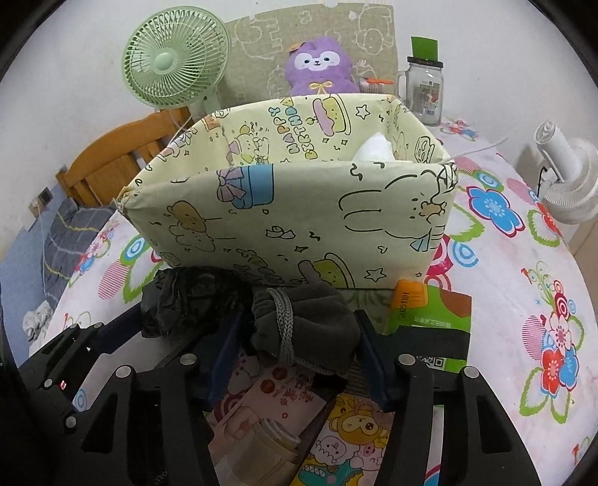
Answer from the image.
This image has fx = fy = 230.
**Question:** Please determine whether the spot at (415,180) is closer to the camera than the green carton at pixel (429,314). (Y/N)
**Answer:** Y

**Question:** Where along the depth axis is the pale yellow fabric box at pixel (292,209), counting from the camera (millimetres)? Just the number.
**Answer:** 104

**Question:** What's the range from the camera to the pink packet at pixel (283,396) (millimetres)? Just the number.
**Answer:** 111

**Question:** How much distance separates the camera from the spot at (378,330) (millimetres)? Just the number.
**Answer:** 136

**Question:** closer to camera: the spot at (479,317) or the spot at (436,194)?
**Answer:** spot at (436,194)

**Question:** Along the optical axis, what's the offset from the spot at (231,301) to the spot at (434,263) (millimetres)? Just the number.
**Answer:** 22

